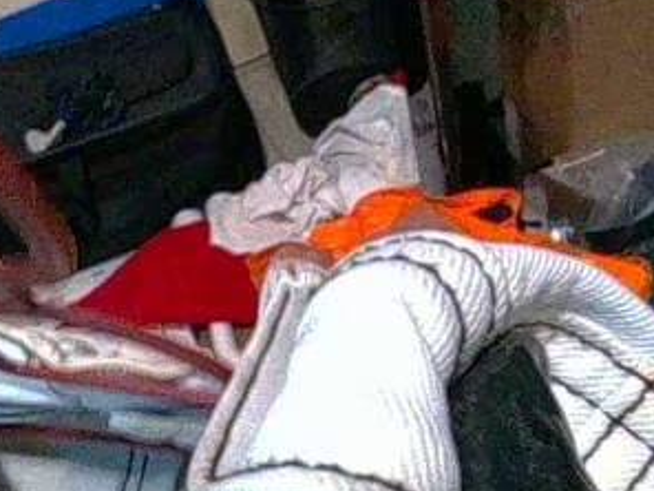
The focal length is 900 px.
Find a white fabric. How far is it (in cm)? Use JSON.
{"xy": [365, 151], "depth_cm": 118.0}
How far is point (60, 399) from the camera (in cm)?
28.6
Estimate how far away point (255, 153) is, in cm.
133.8
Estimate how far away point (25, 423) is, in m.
0.277
